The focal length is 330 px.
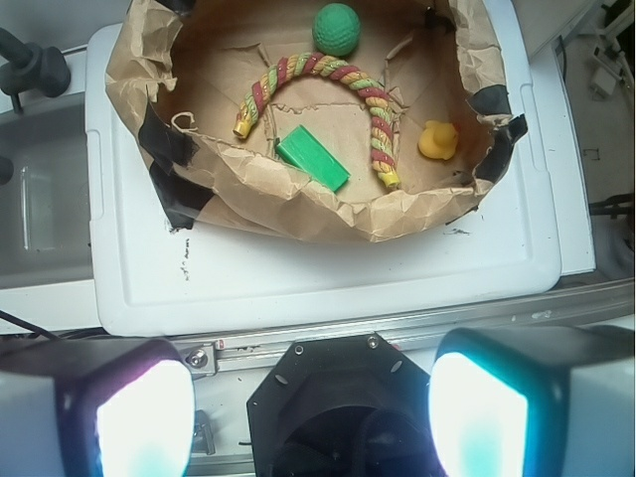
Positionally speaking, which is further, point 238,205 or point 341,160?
point 341,160

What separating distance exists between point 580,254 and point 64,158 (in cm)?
49.3

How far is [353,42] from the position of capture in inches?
10.71

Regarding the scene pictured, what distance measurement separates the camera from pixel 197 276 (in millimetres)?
286

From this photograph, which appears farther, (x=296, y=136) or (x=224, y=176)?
(x=296, y=136)

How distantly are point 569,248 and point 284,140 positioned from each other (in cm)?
27.0

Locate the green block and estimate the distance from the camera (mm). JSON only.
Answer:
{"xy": [312, 160], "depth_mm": 273}

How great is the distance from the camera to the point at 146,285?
0.941ft

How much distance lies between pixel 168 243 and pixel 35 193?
0.521 ft

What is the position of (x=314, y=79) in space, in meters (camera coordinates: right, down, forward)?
(0.011, -0.148, 0.291)

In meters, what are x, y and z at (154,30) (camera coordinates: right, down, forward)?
(-0.094, -0.135, 0.198)

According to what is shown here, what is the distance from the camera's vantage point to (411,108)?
0.28 meters

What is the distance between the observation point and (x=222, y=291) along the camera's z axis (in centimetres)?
28.4

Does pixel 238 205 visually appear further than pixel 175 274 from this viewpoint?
No

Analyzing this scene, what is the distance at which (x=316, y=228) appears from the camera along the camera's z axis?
193mm

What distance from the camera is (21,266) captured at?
30.6cm

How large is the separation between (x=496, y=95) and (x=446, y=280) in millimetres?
154

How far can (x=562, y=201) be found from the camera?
0.918 feet
